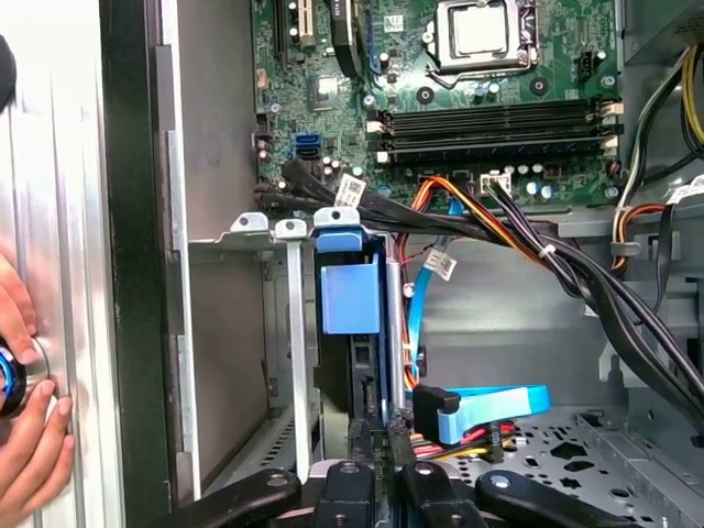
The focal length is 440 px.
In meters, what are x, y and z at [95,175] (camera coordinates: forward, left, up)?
(0.346, 0.206, 0.075)

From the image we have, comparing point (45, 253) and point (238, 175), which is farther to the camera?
point (45, 253)

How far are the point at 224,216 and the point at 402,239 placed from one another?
102 mm

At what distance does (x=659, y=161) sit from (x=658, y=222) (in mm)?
77

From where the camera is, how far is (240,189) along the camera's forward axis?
0.905ft

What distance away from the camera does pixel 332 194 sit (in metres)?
0.239

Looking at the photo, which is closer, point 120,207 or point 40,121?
point 120,207

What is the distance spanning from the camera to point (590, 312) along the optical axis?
0.972 feet

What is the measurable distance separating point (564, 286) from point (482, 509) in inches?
6.64

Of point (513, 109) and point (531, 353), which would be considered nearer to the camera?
point (513, 109)

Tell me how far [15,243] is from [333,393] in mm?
335

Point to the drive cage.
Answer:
[288,331]

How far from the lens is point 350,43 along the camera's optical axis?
23.6cm

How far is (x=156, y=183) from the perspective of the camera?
0.155 metres

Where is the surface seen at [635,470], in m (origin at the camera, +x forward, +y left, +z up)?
(0.216, -0.142, -0.101)

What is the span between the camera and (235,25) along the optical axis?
28.3 cm

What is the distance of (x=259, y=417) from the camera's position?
0.289m

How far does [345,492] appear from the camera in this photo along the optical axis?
0.329ft
